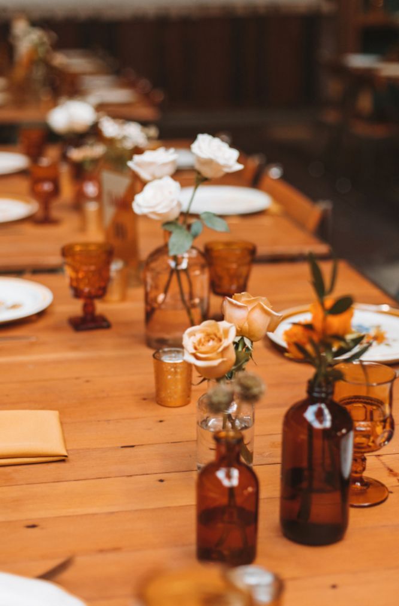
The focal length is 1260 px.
Compare the amber goblet seen at (88, 280) with the flower arrangement seen at (177, 220) and say which is bigger.
Answer: the flower arrangement
Planning a pinch grasp on the flower arrangement seen at (177, 220): how wide is it?
Answer: around 0.13 m
I'd like the real length of the glass bud vase seen at (316, 468), please.
Answer: around 0.17 m
Before I do anything, I need to know how wide the glass bud vase seen at (316, 468) is.
Answer: around 0.07 m
Tell me the distance between the camera and the clear glass vase seen at (174, 295).
Answer: around 1.95 m
Check whether the width of the clear glass vase seen at (174, 295) is under 0.2 m. (yes/no)
Answer: yes
